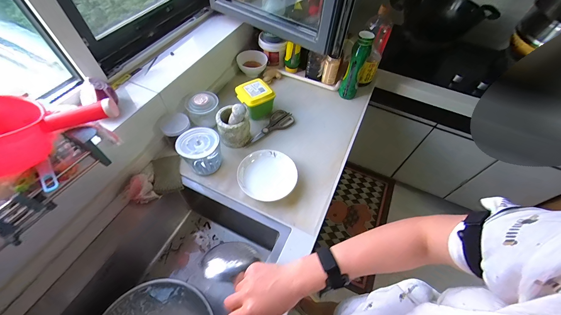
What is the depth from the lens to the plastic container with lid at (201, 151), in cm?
71.3
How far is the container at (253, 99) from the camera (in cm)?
88.0
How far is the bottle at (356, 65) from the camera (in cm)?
92.7
